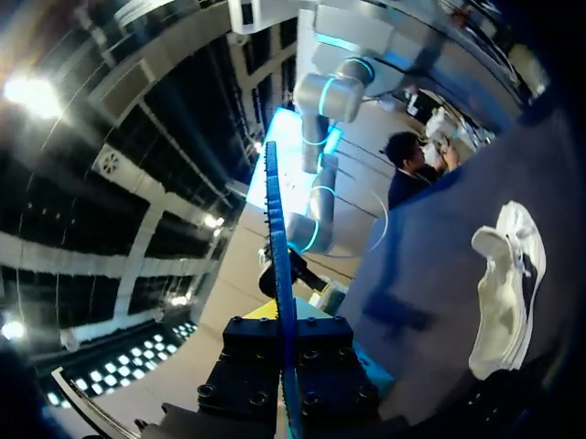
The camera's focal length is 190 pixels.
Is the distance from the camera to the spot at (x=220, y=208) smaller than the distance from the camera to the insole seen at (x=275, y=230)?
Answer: No
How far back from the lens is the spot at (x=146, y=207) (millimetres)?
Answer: Approximately 3680 mm
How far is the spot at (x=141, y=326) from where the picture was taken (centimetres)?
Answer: Approximately 436.8 cm
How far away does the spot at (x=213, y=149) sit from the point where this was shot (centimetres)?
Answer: Approximately 493.4 cm
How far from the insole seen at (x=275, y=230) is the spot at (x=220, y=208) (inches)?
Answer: Approximately 262.2 in
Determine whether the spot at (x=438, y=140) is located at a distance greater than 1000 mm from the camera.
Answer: Yes
